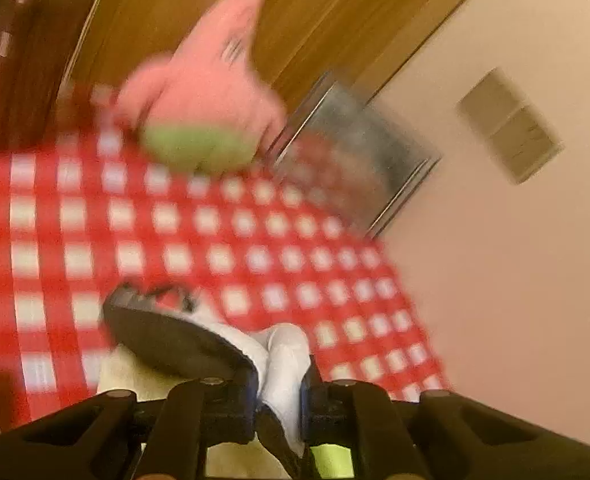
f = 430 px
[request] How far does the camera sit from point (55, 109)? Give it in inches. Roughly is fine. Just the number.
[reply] 18
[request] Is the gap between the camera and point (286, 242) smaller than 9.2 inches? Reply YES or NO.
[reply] NO
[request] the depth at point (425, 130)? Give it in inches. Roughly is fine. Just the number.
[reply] 26
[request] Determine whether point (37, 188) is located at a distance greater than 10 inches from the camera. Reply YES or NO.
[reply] YES
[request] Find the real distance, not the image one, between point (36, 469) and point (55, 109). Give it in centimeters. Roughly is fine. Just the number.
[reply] 51
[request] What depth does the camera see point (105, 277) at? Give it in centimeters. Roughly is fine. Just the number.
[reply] 37
